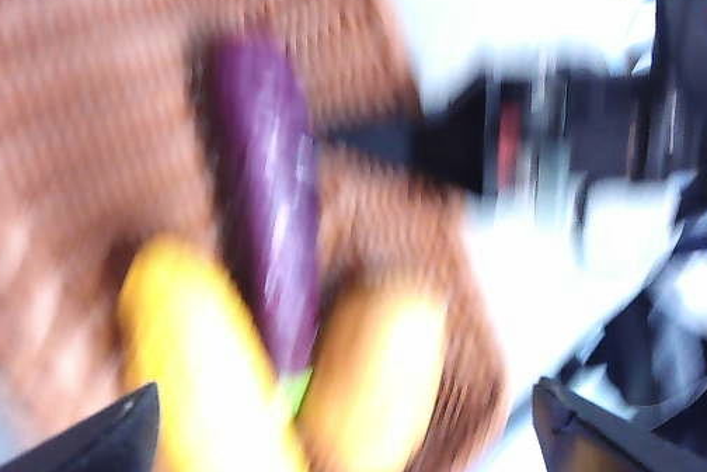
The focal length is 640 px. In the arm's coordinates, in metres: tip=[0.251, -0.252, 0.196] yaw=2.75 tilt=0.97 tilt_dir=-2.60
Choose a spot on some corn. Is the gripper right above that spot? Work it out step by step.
Corn: at (218, 455)
Going straight down, the gripper lands at: (56, 460)
Error right in the image ≈ 0.043 m
Error up in the image ≈ -0.001 m
Image right, in the arm's axes = (cos(yaw), sin(yaw)) = (cos(2.75), sin(2.75)) = (-0.924, 0.382)
Image up, in the arm's axes = (-sin(yaw), cos(yaw)) = (-0.382, -0.924)
Move = error right * image right + error up * image up = 0.043 * (-0.924, 0.382) + (-0.001) * (-0.382, -0.924) = (-0.039, 0.017) m
Goal = tip + move = (0.251, -0.252) + (-0.039, 0.017) = (0.212, -0.235) m
Distance to move = sqrt((-0.039)^2 + 0.017^2) = 0.043 m
Lined up (within 0.02 m)? 0.043 >= 0.02, so no
